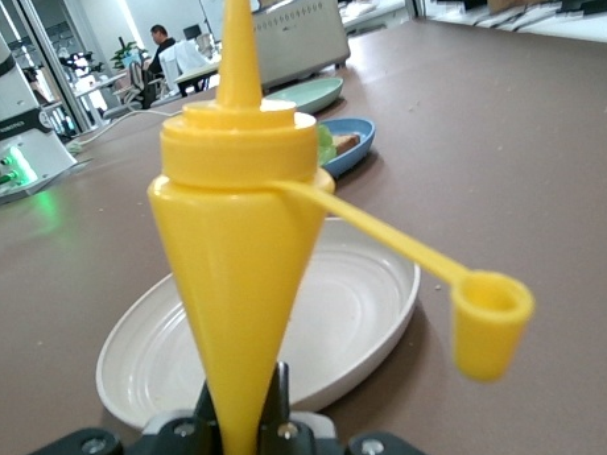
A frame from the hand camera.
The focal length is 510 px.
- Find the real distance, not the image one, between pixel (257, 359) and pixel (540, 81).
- Straight line: 61.4 cm.
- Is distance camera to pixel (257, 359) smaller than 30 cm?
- Yes
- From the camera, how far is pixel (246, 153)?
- I'd estimate 10.7 cm.
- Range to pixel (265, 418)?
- It's about 13.1 cm away.
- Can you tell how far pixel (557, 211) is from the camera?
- 34.4 cm.
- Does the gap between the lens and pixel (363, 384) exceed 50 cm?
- No
